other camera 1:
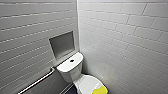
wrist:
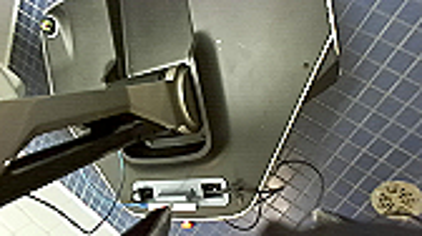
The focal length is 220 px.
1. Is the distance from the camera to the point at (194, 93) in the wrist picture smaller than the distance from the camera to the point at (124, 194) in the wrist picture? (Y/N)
Y.
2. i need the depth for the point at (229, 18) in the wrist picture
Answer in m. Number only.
0.379
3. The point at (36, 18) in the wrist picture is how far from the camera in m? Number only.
0.912
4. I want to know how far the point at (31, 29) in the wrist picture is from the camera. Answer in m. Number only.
0.932
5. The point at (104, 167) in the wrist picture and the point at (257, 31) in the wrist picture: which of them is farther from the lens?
point at (104, 167) in the wrist picture
